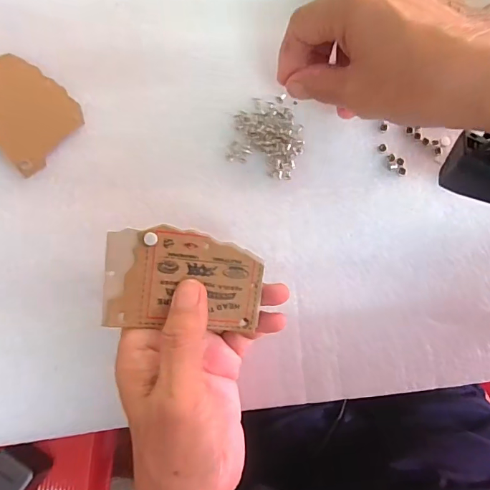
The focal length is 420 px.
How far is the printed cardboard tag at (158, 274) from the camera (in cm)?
23.2
